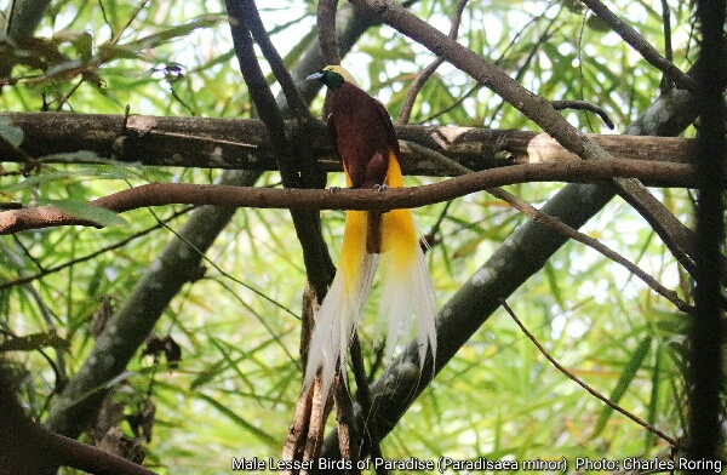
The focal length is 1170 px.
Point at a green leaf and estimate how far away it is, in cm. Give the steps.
Position in the image: (241, 422)
Endpoints: (199, 394), (278, 446)
Apparent size = √((278 − 199)² + (446 − 394)²) = 95 px
Actual size ≈ 17.9 cm
Depth = focal length × actual size / apparent size = 1170 × 17.9 / 95 = 220.5 cm
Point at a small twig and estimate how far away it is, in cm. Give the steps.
Position in the image: (571, 234)
Endpoints: (433, 152), (692, 307)
Apparent size = √((692 − 433)² + (307 − 152)²) = 302 px
Actual size ≈ 46.3 cm
Depth = focal length × actual size / apparent size = 1170 × 46.3 / 302 = 179.4 cm
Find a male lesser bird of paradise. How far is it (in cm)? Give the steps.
Position in the image: (370, 238)
Endpoints: (326, 395), (345, 70)
Apparent size = √((345 − 326)² + (395 − 70)²) = 326 px
Actual size ≈ 55.7 cm
Depth = focal length × actual size / apparent size = 1170 × 55.7 / 326 = 199.9 cm
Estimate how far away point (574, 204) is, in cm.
214.2
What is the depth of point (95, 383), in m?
2.236
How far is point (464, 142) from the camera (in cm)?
201.9
